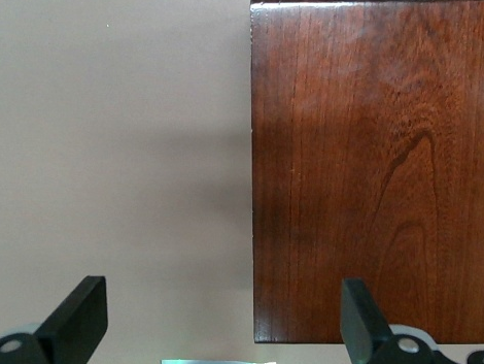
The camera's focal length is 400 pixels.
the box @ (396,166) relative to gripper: 14.6 cm to the right, 1.8 cm up, 20.7 cm forward
